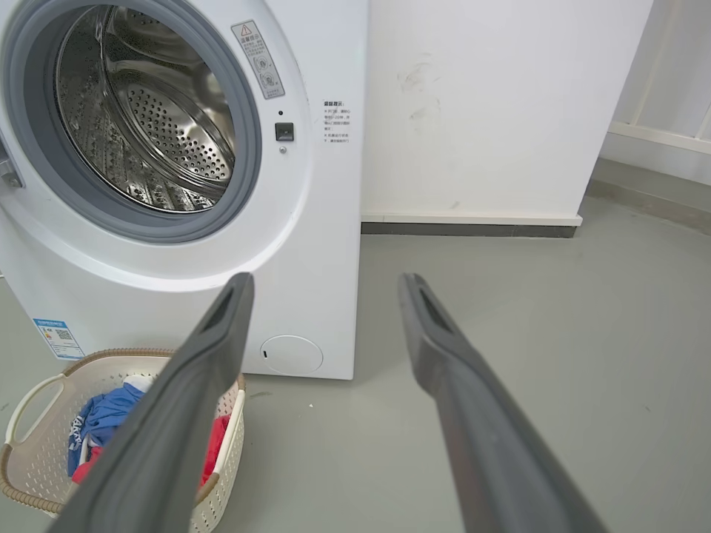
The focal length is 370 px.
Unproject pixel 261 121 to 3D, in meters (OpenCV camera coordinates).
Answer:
(-0.115, -0.177, 0.434)

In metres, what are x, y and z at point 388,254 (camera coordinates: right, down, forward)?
(0.091, -0.037, 1.088)

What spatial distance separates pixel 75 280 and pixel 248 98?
0.426m

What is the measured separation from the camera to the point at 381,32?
0.856m

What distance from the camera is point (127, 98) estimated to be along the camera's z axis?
75.4cm

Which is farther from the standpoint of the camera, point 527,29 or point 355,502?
point 527,29

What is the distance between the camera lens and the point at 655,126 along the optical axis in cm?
142.2

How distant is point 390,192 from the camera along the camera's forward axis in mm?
1098

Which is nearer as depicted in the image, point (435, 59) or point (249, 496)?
point (249, 496)

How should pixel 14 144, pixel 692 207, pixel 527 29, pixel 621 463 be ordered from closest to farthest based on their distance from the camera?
pixel 14 144 < pixel 621 463 < pixel 527 29 < pixel 692 207

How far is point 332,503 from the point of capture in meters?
0.543

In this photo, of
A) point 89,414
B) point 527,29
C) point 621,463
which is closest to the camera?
point 89,414

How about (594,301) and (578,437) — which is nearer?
(578,437)

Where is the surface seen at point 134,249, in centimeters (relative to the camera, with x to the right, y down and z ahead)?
(-34.8, -2.6, 54.1)

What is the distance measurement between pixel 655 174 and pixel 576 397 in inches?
47.78

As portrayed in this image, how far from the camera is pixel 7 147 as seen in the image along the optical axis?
0.448 m

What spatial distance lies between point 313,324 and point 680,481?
2.045 feet

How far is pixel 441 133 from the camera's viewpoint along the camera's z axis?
3.291ft

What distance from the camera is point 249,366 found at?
669 millimetres

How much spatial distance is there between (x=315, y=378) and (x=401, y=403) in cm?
17.0

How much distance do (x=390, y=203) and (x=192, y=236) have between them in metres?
0.701

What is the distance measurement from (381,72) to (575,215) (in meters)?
0.709

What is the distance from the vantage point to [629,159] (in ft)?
4.909
